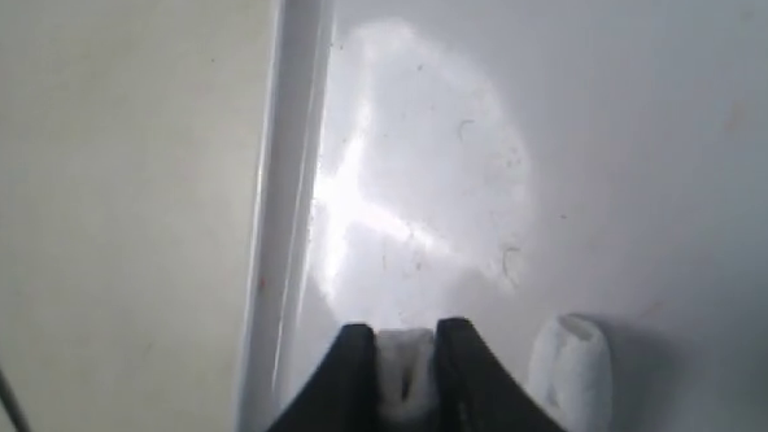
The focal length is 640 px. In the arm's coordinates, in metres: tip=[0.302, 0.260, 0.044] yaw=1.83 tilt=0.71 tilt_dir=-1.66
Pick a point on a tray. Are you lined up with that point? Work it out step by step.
Tray: at (536, 117)
Where the gripper would land if lowered vertically: (543, 308)
Error right in the image: about -0.006 m
Error up in the image: about 0.049 m
Image right, in the arm's axes = (cos(yaw), sin(yaw)) = (cos(1.83), sin(1.83)) = (-0.256, 0.967)
Image up, in the arm's axes = (-sin(yaw), cos(yaw)) = (-0.967, -0.256)
Move = error right * image right + error up * image up = -0.006 * (-0.256, 0.967) + 0.049 * (-0.967, -0.256) = (-0.046, -0.018) m
Goal = tip + move = (0.302, 0.260) + (-0.046, -0.018) = (0.256, 0.242) m
Distance to move = sqrt((-0.046)^2 + (-0.018)^2) = 0.049 m
Lined up (within 0.02 m)? 0.049 >= 0.02, so no
